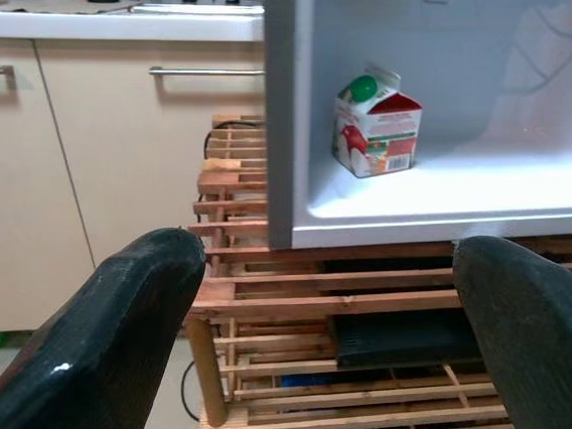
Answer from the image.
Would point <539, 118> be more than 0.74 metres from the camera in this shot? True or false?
false

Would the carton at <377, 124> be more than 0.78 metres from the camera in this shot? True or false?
false

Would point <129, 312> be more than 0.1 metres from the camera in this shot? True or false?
false

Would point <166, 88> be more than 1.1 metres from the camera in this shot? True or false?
false

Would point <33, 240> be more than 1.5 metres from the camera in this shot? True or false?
false

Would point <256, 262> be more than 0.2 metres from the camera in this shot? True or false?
true

